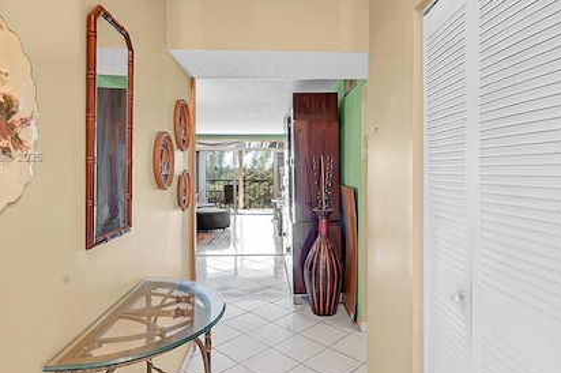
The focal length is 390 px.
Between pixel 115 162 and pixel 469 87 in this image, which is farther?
pixel 115 162

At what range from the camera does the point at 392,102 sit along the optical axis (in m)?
1.86

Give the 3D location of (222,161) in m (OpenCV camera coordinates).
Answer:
(-1.60, -0.74, 11.07)

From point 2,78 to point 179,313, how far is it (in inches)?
37.6

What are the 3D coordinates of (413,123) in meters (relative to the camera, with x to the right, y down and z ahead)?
(0.56, -0.27, 1.59)

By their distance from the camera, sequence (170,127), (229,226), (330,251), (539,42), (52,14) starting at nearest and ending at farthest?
(539,42) → (52,14) → (170,127) → (330,251) → (229,226)

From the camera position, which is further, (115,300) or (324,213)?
(324,213)

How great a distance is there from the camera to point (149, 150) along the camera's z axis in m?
2.04

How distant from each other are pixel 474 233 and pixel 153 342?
1.05 metres

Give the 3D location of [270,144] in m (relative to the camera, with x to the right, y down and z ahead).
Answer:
(-0.23, -1.05, 9.68)

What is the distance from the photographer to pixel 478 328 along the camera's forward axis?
120cm

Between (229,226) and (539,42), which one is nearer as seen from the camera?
(539,42)

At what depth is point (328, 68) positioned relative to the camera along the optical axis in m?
2.59

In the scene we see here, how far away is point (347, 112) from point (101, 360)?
3.31 meters

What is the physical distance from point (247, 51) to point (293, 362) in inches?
87.3

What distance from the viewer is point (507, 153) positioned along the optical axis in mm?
1011

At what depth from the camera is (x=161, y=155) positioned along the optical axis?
7.06ft

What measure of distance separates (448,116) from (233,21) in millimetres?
1445

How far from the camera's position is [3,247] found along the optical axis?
957 millimetres

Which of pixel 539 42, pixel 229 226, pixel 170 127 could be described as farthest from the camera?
pixel 229 226

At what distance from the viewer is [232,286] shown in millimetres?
4803

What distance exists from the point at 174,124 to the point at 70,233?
1.36 m

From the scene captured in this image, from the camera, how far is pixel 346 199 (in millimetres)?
3871
